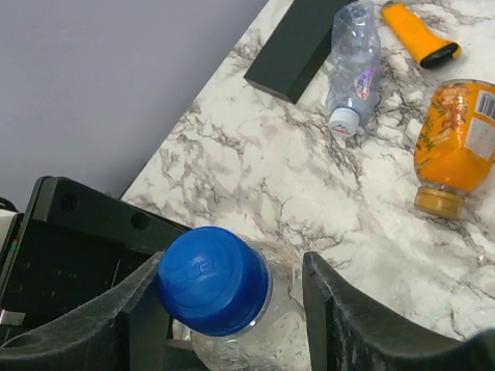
length estimate for the orange bottle at x=458, y=139: 12 centimetres
